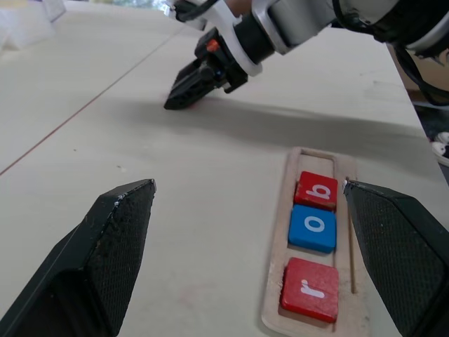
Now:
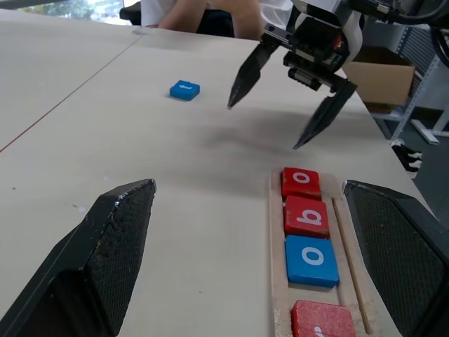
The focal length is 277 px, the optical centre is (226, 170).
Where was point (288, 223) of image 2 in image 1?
[298, 195]
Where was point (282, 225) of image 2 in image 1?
[292, 196]
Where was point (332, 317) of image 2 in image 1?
[320, 274]
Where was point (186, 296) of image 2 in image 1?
[198, 244]
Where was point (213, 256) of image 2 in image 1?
[226, 216]
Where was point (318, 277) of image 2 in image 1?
[315, 242]
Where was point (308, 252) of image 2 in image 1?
[310, 220]
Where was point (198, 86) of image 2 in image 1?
hidden
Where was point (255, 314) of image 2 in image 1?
[254, 265]
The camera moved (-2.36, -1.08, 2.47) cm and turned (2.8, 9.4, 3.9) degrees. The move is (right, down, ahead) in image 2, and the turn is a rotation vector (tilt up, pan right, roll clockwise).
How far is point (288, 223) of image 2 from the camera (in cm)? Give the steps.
Same point in image 1: (298, 195)
Lens distortion: small
Corrected for the turn = (298, 195) rotated by (-2.8, -9.4, -3.9) degrees = (253, 204)
Parallax in x = 253 − 288 = -35 px
Pixels from centre = 253 − 226 = 27 px
Depth = (focal length × move right − pixels from centre × move ahead) / parallax = (277 × (-2.36) − 27 × 2.47) / (-35) = (-653.72 − 66.69) / (-35) = -720.41 / (-35) = 20.6 cm
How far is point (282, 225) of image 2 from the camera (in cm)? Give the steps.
Same point in image 1: (292, 196)
Lens distortion: small
Corrected for the turn = (292, 196) rotated by (-2.8, -9.4, -3.9) degrees = (248, 206)
Parallax in x = 248 − 282 = -34 px
Pixels from centre = 248 − 226 = 22 px
Depth = (focal length × move right − pixels from centre × move ahead) / parallax = (277 × (-2.36) − 22 × 2.47) / (-34) = (-653.72 − 54.34) / (-34) = -708.06 / (-34) = 20.8 cm
